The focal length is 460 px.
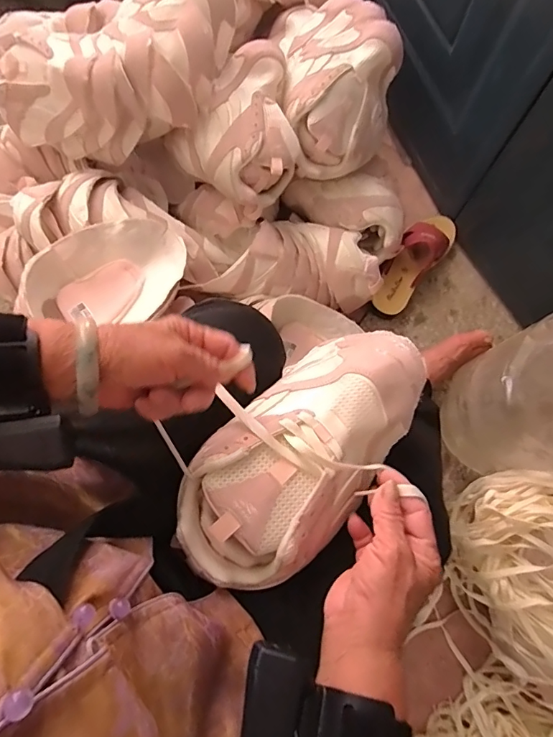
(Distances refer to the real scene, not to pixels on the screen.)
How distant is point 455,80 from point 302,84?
25.5 cm

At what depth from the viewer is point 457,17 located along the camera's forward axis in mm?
663

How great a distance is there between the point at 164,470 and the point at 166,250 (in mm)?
392

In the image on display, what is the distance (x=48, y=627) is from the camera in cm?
19.9

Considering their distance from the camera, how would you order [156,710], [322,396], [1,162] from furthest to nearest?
1. [1,162]
2. [322,396]
3. [156,710]

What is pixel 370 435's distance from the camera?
39.5 cm

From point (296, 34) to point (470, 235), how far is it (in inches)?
17.30

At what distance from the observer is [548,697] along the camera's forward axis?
1.971ft

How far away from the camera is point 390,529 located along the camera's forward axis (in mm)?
319

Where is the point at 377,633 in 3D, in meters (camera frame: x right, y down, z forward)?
(0.062, 0.162, 0.280)

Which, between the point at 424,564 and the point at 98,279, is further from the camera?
the point at 98,279

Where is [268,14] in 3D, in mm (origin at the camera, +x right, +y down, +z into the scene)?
(-14, -586, 756)

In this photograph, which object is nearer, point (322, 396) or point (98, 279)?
point (322, 396)

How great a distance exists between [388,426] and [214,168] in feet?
1.574

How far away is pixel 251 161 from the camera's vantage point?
0.654 m

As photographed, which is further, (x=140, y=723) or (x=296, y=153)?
(x=296, y=153)

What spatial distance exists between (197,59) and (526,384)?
22.59 inches

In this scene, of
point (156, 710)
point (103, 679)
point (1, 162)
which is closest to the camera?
point (103, 679)

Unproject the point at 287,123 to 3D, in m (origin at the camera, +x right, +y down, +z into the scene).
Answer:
(0.016, -0.355, 0.663)

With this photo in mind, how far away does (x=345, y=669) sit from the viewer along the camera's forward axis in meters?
0.274

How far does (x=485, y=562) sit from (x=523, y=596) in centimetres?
5.5

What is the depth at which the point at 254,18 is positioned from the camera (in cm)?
75.3

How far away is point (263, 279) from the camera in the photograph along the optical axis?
708 millimetres
